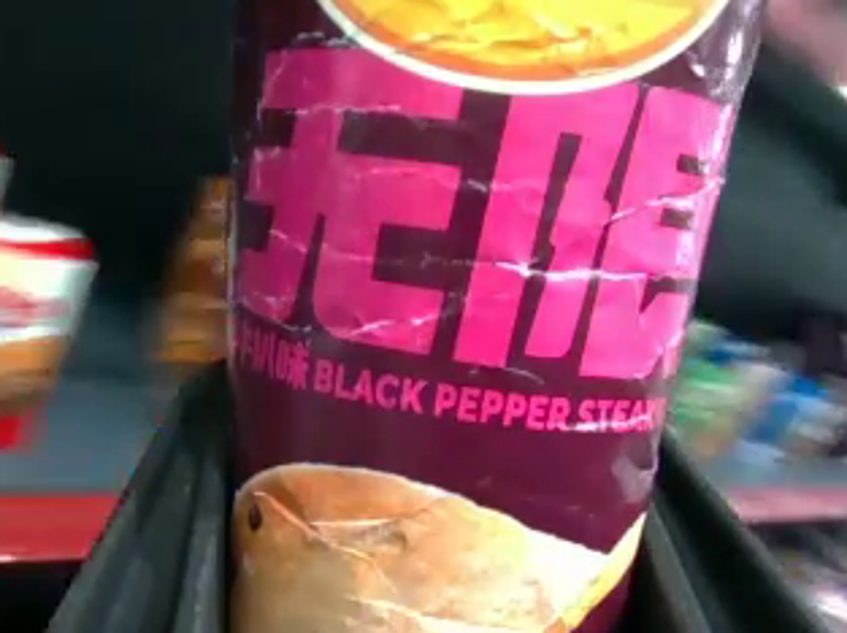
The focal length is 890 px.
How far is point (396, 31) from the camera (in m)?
0.07
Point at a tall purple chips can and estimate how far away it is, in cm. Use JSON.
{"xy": [447, 342], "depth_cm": 7.9}
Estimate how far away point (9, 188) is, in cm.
65.3
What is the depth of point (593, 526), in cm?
8.8
